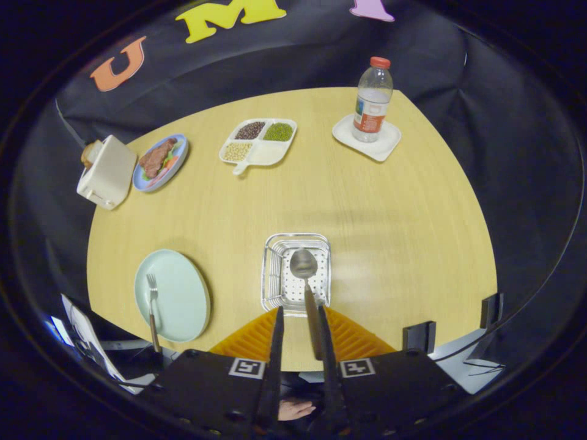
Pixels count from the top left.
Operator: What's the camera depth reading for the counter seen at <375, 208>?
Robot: about 327 mm
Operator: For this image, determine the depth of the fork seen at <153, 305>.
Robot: about 301 mm
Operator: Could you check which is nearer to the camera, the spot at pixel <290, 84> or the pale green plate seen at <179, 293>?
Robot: the pale green plate seen at <179, 293>
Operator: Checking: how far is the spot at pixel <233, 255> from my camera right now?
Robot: about 332 mm
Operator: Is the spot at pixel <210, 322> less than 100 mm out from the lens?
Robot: no
